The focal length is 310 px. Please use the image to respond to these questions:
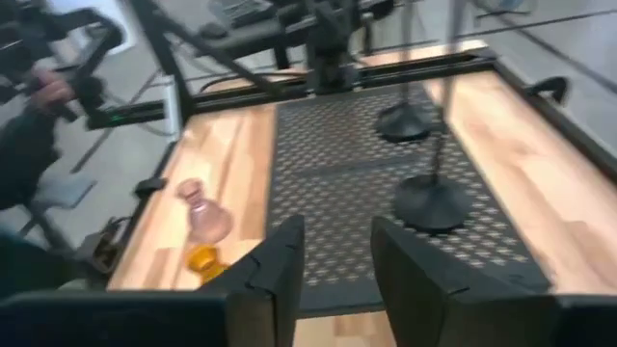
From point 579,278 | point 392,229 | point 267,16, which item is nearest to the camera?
point 392,229

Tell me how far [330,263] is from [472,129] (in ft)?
1.472

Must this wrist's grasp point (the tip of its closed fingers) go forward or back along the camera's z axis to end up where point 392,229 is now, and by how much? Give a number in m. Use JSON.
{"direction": "back", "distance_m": 0.018}

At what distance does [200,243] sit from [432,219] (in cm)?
34.7

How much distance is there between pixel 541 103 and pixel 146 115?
863 millimetres

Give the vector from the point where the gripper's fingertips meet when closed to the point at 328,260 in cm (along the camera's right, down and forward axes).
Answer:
(0.6, 5.3, 15.4)

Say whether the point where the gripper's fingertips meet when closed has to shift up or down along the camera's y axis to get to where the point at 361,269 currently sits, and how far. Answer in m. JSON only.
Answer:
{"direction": "down", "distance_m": 0.057}

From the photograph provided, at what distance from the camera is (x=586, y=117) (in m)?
1.879

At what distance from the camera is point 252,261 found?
7.1 centimetres

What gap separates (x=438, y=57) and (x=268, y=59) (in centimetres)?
51.1

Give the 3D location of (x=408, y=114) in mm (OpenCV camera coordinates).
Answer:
(117, -72, 370)

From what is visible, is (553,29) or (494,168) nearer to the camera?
(494,168)

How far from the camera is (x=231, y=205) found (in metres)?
0.525

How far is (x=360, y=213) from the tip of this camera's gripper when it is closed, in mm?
192

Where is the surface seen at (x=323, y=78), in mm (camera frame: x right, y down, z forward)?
(34, -227, 738)

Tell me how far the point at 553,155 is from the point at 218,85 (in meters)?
0.764

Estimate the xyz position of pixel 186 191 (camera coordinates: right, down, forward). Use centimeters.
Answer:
(-16.7, 2.2, 43.0)

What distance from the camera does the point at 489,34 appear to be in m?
2.896

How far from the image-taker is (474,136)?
0.559 metres

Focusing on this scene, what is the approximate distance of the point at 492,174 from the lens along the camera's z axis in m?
0.485

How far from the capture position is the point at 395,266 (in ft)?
0.263

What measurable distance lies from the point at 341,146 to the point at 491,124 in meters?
0.365

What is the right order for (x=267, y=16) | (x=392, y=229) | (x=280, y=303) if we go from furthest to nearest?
(x=267, y=16)
(x=392, y=229)
(x=280, y=303)

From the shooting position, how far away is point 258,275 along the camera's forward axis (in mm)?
65

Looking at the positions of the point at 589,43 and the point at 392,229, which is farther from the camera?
the point at 589,43

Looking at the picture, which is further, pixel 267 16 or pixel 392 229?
pixel 267 16

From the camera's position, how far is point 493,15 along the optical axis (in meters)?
3.186
